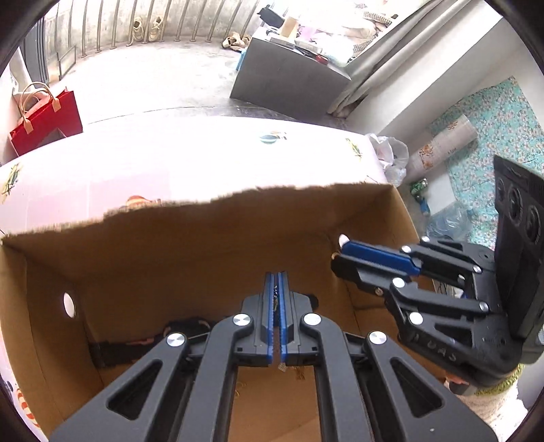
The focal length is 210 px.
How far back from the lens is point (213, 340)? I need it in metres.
Close to 0.066 m.
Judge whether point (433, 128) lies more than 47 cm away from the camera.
Yes
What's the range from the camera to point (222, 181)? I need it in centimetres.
22.7 cm or so.
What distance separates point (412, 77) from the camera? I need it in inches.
About 31.3 in.
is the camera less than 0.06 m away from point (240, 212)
No
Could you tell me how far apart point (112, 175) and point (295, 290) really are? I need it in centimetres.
The distance is about 23.6 cm.
